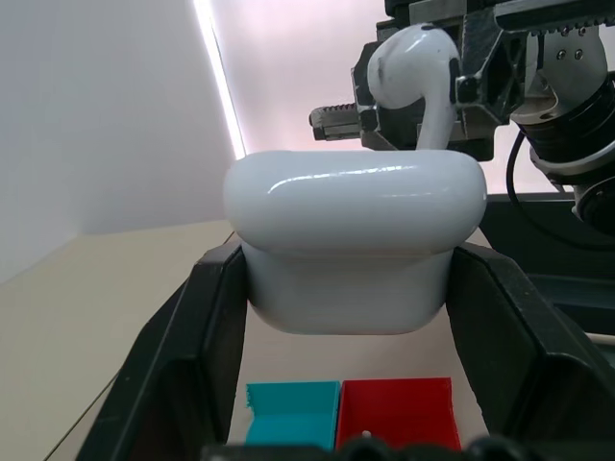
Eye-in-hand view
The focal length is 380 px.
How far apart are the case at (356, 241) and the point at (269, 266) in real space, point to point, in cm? The distance is about 2.3 cm.
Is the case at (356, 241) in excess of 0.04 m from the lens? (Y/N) Y
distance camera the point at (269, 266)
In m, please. I'd say 0.087 m.
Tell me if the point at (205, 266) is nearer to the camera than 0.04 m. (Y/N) N
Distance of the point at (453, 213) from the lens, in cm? The point at (453, 213) sits about 6.9 cm away.
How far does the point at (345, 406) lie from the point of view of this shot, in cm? Depth: 25.2 cm.
